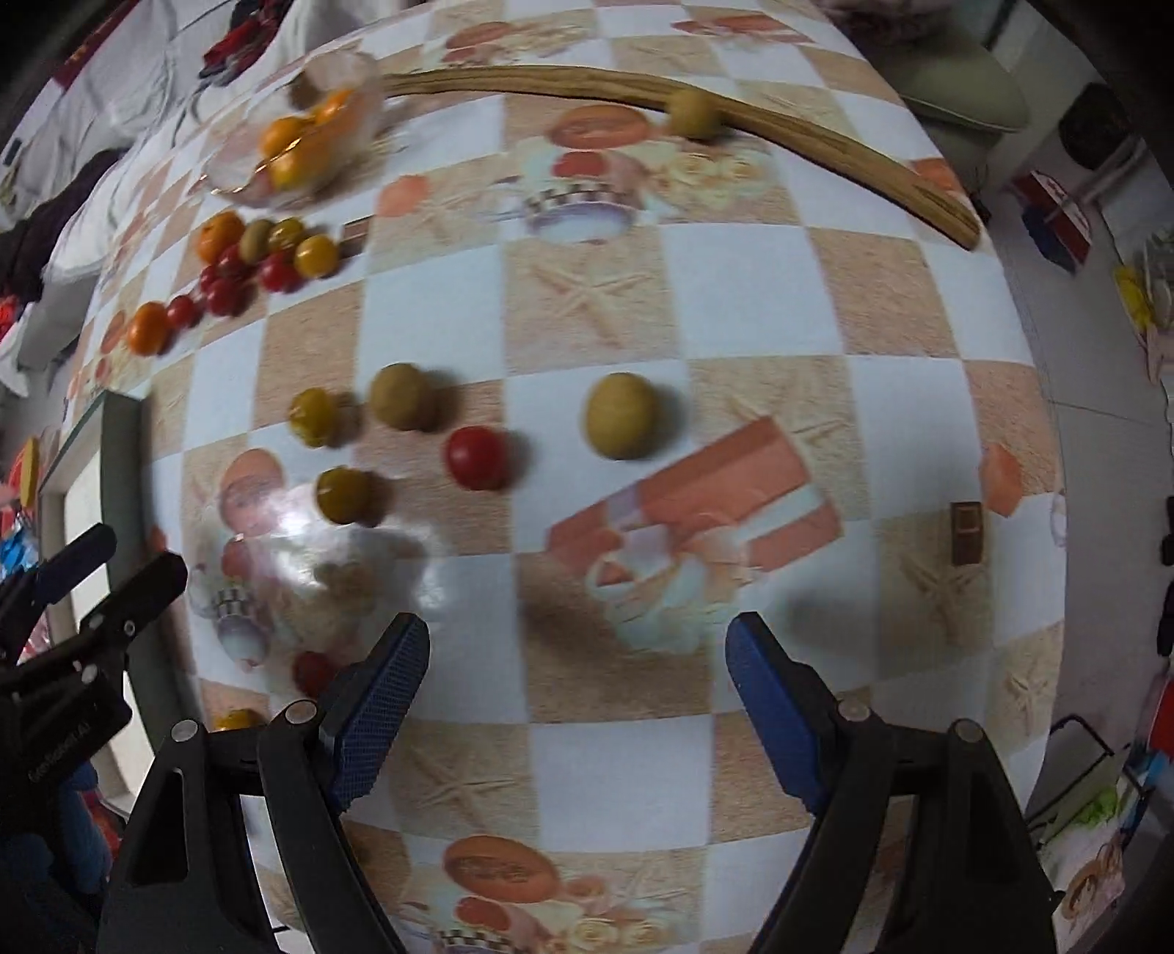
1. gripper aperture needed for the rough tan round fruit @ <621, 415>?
My estimate is 22 mm.
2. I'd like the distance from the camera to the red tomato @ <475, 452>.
I'd estimate 142 mm.
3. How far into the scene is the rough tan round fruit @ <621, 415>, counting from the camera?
Depth: 133 mm.
